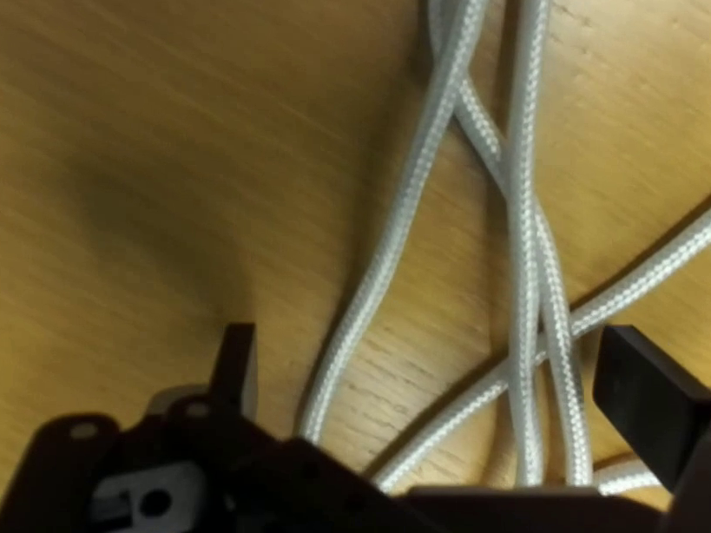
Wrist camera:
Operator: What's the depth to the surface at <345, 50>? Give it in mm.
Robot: 146 mm
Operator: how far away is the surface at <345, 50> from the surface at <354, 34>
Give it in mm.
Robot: 4 mm
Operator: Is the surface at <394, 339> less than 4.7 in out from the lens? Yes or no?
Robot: no
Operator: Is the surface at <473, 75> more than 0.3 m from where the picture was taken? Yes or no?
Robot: no
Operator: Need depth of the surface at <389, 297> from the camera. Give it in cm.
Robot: 16.6 cm
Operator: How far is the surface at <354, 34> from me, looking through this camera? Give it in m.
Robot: 0.145 m
